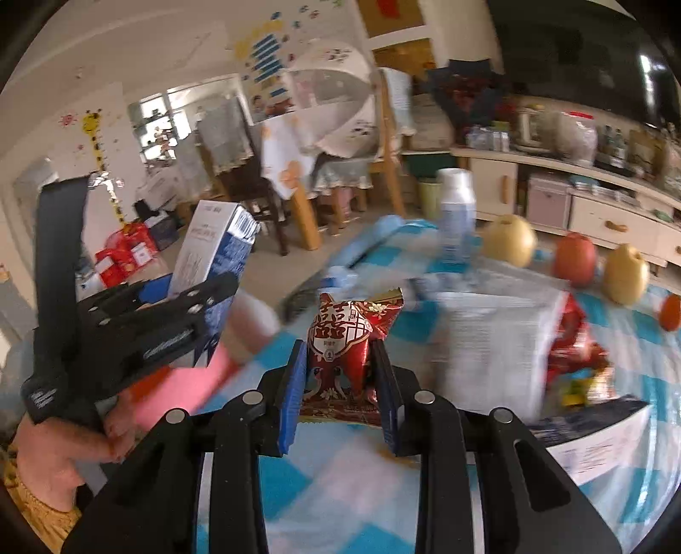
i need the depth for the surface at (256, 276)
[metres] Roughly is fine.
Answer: About 1.42m.
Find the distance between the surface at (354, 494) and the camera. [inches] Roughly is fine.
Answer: The camera is 6in from the surface at (354, 494).
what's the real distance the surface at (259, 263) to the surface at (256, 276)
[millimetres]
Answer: About 143mm apart.
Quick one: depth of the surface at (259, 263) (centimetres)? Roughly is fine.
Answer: 154cm or so.
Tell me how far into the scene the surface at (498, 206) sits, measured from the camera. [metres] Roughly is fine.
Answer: Around 1.12m.
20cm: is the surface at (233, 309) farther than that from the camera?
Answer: yes
